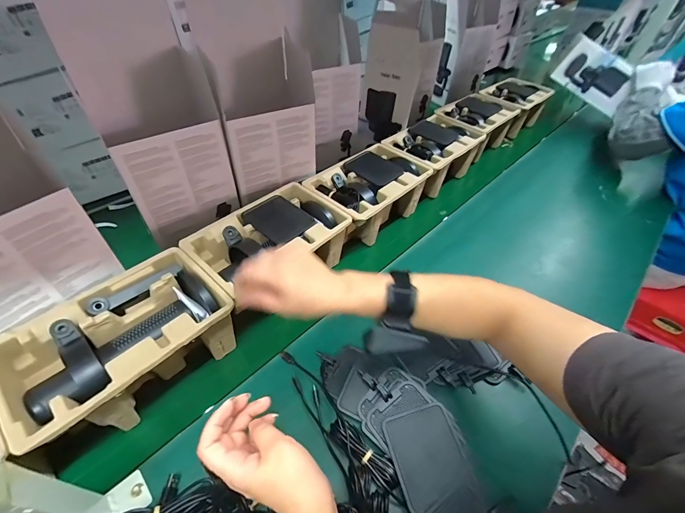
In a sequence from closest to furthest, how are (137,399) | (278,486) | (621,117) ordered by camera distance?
(278,486)
(137,399)
(621,117)

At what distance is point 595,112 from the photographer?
1026mm

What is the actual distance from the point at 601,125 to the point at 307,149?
1024 millimetres

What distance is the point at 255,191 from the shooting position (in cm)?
57.3

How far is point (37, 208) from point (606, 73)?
1465 millimetres

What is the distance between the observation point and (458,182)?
835 millimetres

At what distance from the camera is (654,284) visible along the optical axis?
0.84m

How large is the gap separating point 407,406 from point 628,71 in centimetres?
131.9

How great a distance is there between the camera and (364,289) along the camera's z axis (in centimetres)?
36.7

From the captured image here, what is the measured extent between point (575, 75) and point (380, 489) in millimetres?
1285

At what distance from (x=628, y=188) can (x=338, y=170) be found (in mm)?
833

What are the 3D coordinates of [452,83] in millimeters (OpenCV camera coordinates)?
(373, -585, 1090)

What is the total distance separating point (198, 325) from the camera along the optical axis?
14.84 inches

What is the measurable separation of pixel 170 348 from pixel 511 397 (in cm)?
43.2

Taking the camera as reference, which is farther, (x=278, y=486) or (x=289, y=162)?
(x=289, y=162)

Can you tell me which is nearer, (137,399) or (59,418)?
(59,418)

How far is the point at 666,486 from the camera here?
0.19 metres

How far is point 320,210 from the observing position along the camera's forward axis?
1.773ft

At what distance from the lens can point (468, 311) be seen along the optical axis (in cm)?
35.7

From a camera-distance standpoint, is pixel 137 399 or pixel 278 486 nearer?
pixel 278 486

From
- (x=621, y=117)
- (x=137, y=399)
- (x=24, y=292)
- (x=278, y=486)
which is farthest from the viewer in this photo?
(x=621, y=117)

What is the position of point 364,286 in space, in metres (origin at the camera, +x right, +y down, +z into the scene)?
(0.025, 0.034, 0.370)

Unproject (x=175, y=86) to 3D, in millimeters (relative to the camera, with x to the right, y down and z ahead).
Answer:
(-263, -269, 510)
